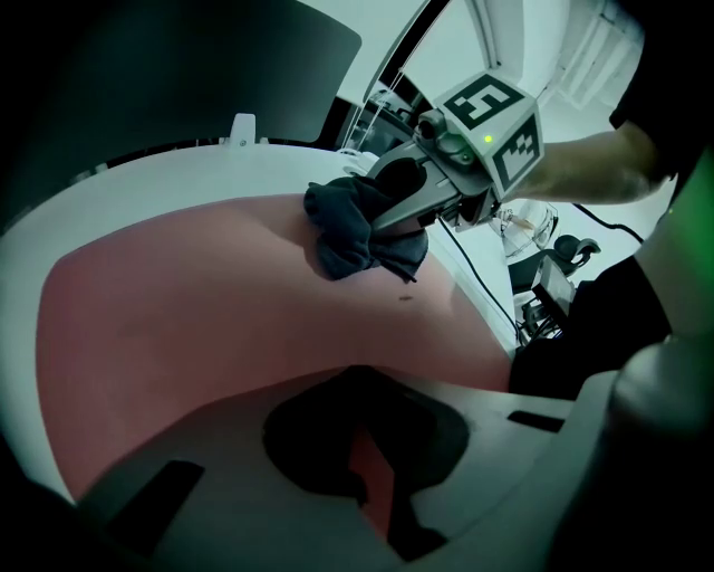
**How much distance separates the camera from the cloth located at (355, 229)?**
0.124 metres

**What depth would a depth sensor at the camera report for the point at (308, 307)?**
0.111 metres

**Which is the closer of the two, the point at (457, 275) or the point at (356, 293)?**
The point at (356, 293)

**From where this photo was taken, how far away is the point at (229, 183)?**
0.145 metres

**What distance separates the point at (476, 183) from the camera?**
0.106 metres

